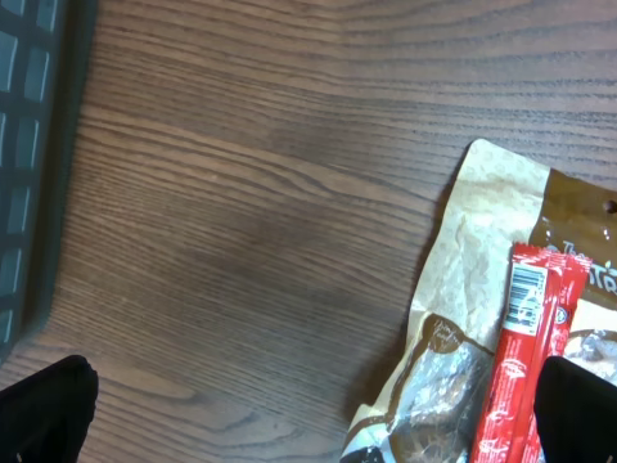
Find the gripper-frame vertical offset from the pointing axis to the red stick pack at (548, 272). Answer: down: 3.3 cm
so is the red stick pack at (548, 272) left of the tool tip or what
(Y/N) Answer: N
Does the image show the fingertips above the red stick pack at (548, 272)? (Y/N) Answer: N
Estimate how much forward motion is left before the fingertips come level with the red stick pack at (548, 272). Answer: 10.1 cm
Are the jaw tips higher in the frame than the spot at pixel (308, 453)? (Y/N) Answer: Y
